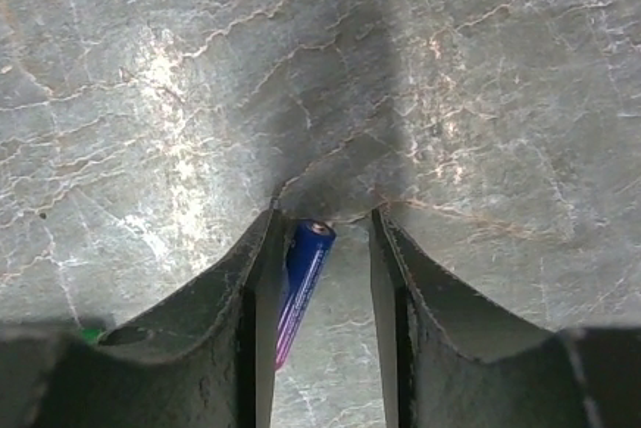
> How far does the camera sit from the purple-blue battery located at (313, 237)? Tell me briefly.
The purple-blue battery located at (313, 237) sits about 14.9 cm away.
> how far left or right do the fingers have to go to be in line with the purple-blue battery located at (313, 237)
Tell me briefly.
Looks like 0.3 cm left.
